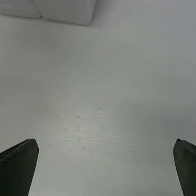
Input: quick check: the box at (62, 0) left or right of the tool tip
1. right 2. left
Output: 2.
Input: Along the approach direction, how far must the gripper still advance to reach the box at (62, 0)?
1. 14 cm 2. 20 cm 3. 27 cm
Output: 3.
